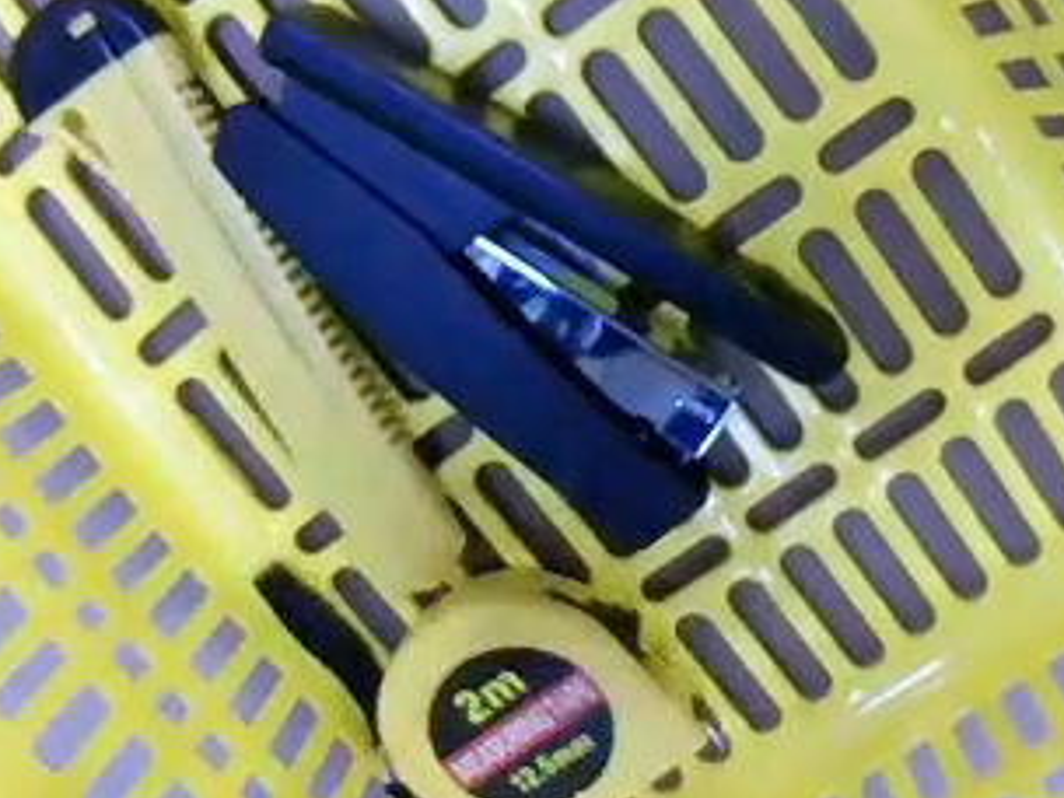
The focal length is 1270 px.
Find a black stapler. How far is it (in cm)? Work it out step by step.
Pixel: (491, 264)
Edges: (264, 52), (719, 430)
Span in the image = sqrt((719 - 264)**2 + (430 - 52)**2) = 592 px
Real span ~ 11.4 cm
Distance from the camera = focal length * real span / span in the image = 1270 * 11.4 / 592 = 24.5 cm
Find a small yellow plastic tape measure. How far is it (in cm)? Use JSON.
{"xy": [523, 722], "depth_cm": 26.0}
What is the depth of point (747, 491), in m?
0.266
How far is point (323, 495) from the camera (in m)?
0.266
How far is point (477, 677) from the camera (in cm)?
25.9
